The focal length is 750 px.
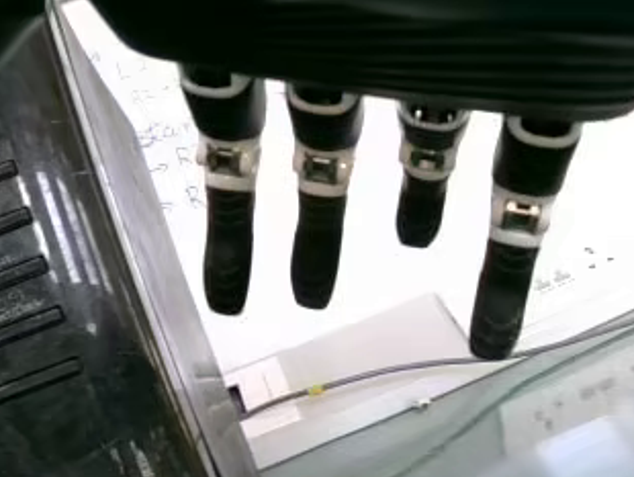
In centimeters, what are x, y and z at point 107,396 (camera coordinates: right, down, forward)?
(-6.9, 5.1, 23.8)

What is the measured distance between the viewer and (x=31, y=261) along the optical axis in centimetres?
24.3

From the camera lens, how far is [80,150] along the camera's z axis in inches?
10.06

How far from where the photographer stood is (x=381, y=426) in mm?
681

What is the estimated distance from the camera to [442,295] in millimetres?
767

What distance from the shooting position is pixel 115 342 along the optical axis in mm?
242

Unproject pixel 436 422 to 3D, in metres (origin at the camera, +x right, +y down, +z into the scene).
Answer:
(0.108, 0.168, 0.665)

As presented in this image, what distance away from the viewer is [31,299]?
0.789ft

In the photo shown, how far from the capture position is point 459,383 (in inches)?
27.44

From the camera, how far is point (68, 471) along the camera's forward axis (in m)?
0.23

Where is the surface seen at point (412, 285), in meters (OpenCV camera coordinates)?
(0.099, 0.049, 0.776)

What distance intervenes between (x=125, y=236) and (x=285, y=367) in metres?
0.51

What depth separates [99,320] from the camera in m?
0.24

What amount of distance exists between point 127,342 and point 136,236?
5.3cm

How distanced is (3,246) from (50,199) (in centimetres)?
2.3
